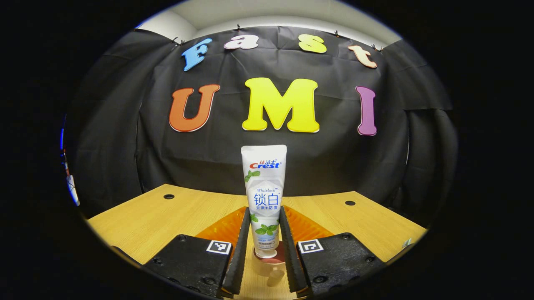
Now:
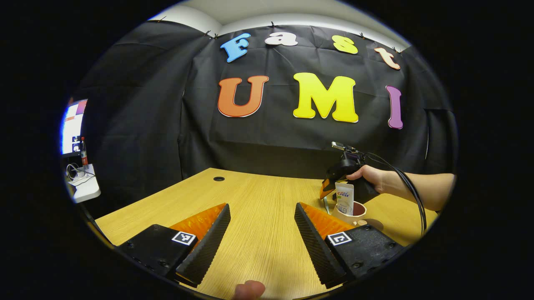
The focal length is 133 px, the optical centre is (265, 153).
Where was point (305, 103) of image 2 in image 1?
[255, 113]
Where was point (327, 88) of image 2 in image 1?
[282, 94]
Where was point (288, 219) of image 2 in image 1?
hidden
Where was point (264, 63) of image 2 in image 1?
[218, 69]
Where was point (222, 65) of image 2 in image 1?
[178, 74]
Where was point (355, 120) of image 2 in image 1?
[315, 129]
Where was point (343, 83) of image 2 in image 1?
[303, 87]
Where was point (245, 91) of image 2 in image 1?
[195, 102]
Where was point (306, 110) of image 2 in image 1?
[256, 121]
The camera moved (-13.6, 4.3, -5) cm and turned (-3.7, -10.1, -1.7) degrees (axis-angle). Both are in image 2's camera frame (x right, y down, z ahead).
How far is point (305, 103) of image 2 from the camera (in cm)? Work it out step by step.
In image 1: (255, 113)
Lens distortion: too large to triangulate
Estimated depth ≈ 60.8 cm
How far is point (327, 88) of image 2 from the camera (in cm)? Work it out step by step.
In image 1: (282, 94)
Lens distortion: too large to triangulate
Estimated depth ≈ 57.2 cm
